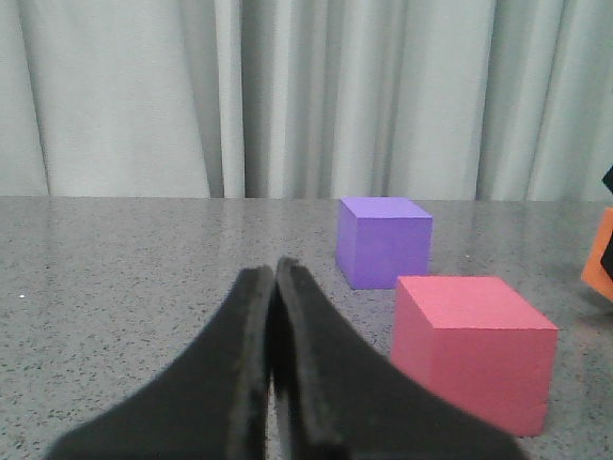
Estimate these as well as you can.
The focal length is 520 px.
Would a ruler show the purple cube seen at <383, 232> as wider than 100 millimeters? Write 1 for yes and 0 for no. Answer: 0
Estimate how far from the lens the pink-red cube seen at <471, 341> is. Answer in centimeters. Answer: Approximately 24.5 centimeters.
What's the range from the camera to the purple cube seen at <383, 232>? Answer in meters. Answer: Approximately 0.408 meters.
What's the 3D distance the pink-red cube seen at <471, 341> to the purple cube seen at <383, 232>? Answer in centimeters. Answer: Approximately 16.7 centimeters.
